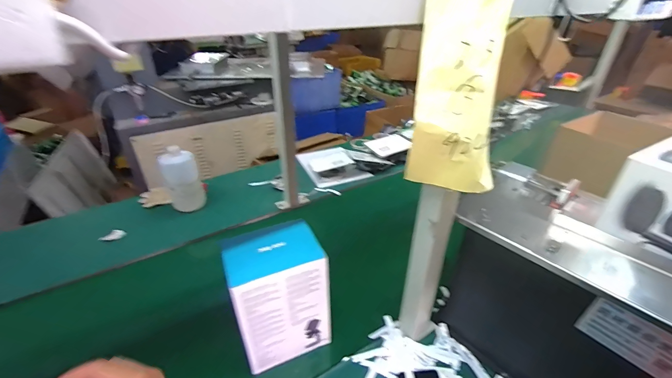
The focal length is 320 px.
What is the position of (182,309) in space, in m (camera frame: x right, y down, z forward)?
(-0.334, 0.262, 0.688)

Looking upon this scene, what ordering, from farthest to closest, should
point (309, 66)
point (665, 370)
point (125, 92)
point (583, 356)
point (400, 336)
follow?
point (309, 66) → point (125, 92) → point (400, 336) → point (583, 356) → point (665, 370)

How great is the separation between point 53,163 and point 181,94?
86.2 cm

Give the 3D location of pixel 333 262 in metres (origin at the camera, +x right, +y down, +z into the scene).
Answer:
(-0.008, 0.286, 1.230)

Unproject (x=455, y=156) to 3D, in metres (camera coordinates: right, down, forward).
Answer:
(0.144, -0.039, 0.382)

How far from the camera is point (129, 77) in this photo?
1.68 m

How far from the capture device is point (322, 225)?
120.4 centimetres

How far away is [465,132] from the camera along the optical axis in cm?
36.3

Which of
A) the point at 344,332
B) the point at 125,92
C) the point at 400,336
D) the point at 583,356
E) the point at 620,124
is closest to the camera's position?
the point at 583,356

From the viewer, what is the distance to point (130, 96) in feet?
5.91

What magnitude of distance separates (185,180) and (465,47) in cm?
92.7

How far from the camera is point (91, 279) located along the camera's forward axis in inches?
29.83

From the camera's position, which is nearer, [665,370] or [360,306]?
[665,370]

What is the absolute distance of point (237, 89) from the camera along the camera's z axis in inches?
81.86

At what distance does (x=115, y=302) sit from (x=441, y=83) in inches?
30.36

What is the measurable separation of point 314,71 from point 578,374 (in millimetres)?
2070

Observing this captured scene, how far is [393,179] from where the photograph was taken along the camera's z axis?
1205 mm

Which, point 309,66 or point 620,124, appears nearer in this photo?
point 620,124

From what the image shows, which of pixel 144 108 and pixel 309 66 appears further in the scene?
pixel 309 66

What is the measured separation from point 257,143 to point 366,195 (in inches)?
48.50

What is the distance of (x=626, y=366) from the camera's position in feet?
1.51

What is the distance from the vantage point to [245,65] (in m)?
2.43

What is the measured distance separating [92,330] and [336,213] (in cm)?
77.8
